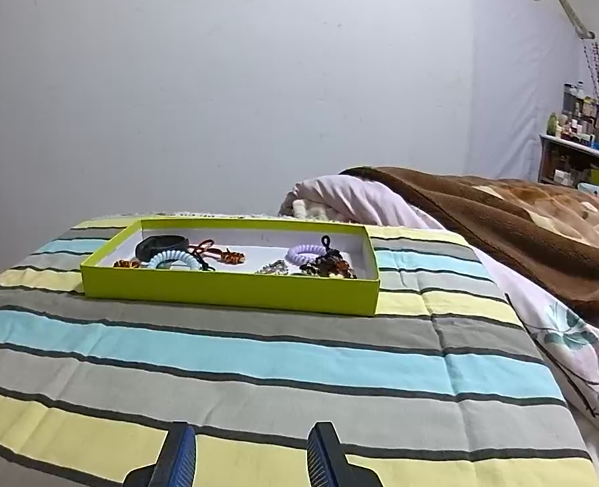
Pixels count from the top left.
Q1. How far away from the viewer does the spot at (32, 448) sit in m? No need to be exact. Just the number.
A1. 0.18

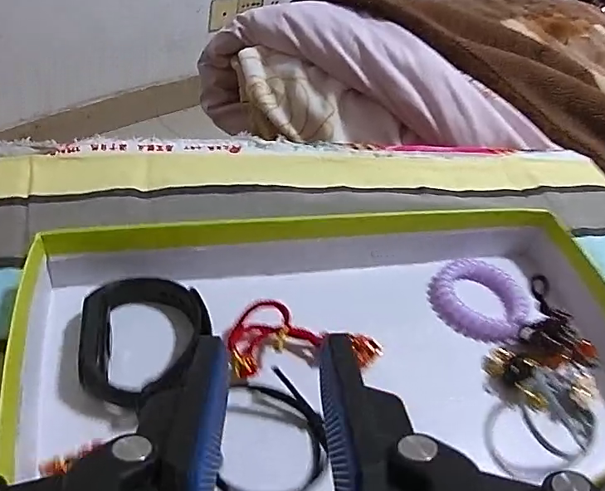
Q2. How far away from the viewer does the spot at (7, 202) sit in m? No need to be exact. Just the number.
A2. 0.26

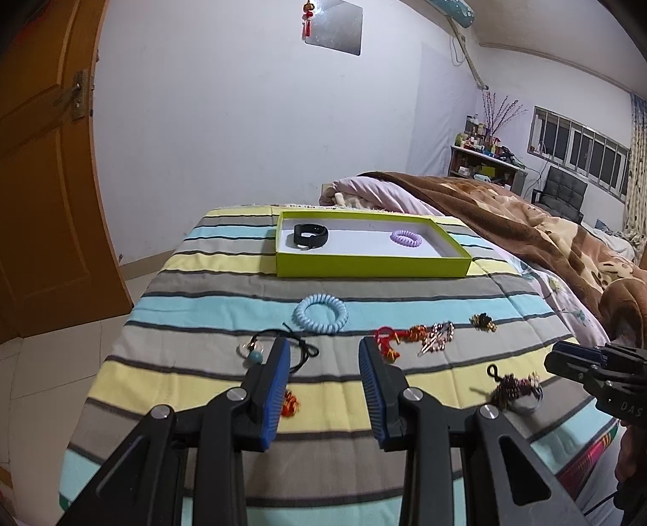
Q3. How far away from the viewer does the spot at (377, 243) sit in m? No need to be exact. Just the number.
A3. 0.41

